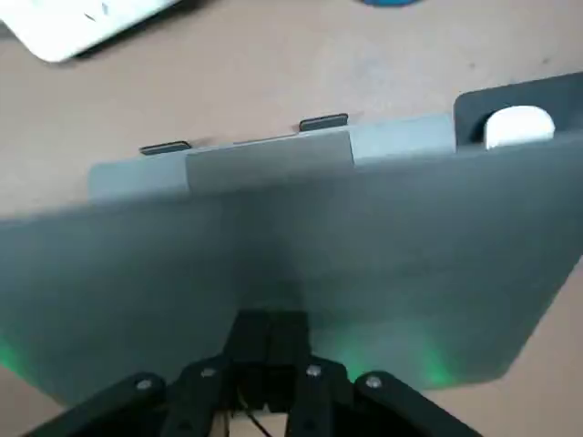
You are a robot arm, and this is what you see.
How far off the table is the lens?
319mm
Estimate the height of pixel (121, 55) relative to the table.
0mm
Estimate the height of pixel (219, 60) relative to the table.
0mm
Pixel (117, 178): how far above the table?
33mm
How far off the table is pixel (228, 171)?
34mm
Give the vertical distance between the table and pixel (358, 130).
26mm
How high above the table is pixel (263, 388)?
221mm
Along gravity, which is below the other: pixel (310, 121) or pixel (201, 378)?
Pixel (310, 121)
